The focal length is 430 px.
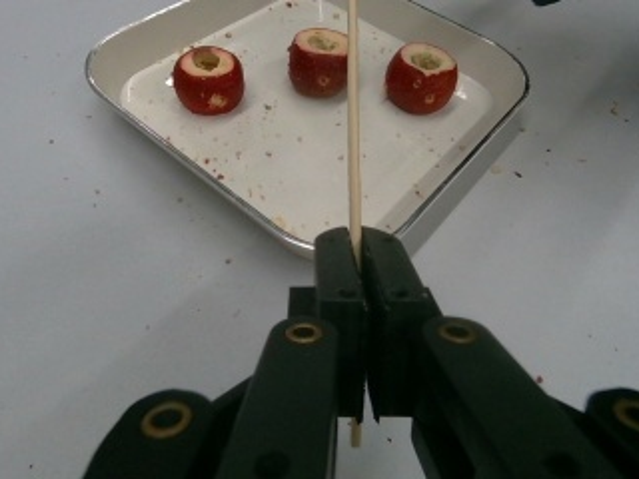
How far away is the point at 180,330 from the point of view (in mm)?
133

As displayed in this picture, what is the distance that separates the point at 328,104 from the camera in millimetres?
193

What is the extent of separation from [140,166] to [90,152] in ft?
0.071

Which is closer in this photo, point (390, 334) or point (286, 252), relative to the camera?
point (390, 334)

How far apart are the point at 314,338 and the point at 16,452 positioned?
10.0 centimetres

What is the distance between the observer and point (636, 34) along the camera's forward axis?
26.0 centimetres

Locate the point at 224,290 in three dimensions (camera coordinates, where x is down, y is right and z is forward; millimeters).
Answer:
(17, -31, 142)

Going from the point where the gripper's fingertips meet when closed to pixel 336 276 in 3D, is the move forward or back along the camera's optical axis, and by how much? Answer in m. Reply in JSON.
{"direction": "back", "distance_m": 0.034}

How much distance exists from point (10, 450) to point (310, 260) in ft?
0.330

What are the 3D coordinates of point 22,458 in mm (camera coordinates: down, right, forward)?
(57, -78, 110)

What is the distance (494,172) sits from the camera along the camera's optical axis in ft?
0.607

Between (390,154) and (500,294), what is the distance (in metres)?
0.070

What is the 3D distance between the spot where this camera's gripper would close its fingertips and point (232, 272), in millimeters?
50

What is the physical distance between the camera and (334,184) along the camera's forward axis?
168 mm

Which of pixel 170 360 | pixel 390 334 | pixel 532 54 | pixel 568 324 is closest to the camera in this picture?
pixel 390 334

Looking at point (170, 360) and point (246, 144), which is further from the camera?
point (246, 144)

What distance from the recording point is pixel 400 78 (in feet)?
0.607

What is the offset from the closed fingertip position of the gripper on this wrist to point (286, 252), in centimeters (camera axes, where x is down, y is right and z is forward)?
(-0.2, -1.9, 4.0)

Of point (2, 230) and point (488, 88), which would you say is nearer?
point (2, 230)

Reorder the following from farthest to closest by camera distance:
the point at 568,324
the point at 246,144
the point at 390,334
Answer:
the point at 246,144 → the point at 568,324 → the point at 390,334

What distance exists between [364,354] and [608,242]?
143 mm

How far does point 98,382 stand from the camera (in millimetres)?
122

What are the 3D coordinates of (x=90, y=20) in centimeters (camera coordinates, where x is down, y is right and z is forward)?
(-11.2, -11.7, 21.6)

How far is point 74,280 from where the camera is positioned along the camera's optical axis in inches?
5.45

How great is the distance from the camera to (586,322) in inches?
5.89

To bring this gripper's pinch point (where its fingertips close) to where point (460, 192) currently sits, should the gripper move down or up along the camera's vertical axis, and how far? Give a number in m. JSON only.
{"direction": "up", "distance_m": 0.025}
